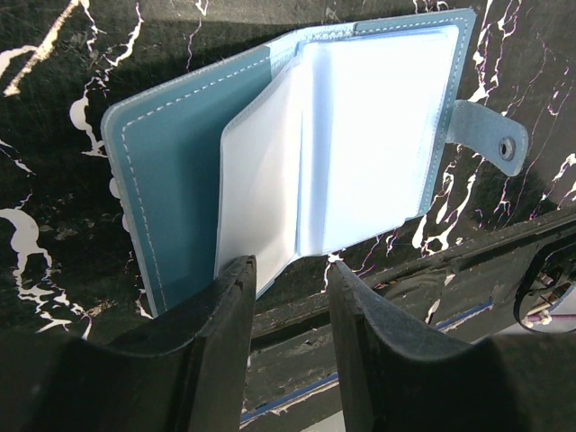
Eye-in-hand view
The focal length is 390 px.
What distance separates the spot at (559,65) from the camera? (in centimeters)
21.3 cm
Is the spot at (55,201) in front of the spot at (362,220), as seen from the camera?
yes
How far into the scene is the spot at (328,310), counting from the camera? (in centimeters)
24.6 cm
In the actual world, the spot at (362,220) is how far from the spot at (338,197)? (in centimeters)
2.3 cm
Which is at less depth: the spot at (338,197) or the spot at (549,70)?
the spot at (338,197)
